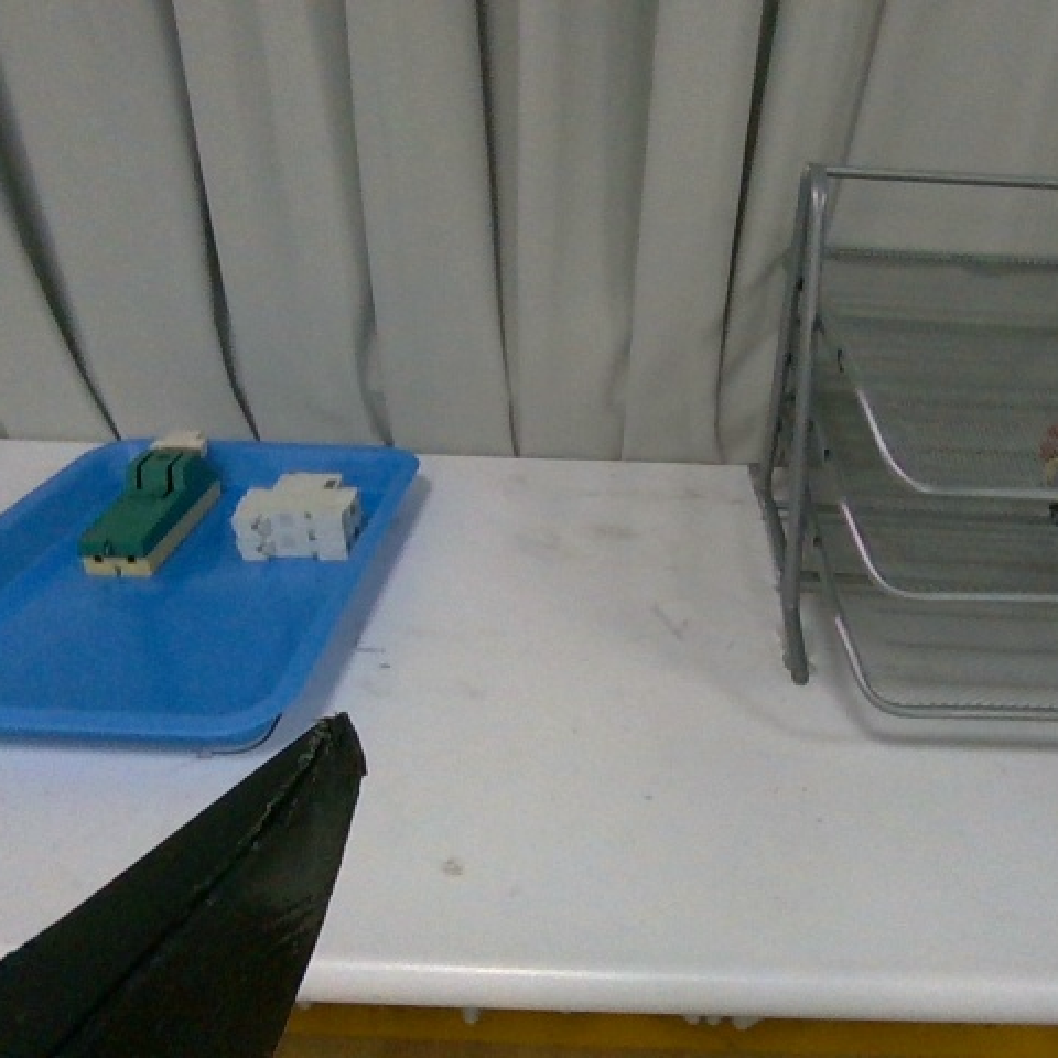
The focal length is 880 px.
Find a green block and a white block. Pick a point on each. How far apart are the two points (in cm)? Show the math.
Green block: pixel (146, 514), depth ≈ 59.7 cm
White block: pixel (298, 521), depth ≈ 59.5 cm
Difference in the image plane ≈ 10.6 cm
Depth difference = 59.7 - 59.5 = 0.2 cm
Distance = √(difference in the image plane² + depth difference²) = √(10.6² + 0.2²) = 10.6 cm
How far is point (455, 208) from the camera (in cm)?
62.2
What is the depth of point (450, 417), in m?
0.720
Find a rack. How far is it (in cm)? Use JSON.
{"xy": [1021, 660], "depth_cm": 52.9}
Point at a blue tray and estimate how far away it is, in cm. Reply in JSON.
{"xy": [51, 640], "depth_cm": 52.6}
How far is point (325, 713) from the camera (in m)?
0.480
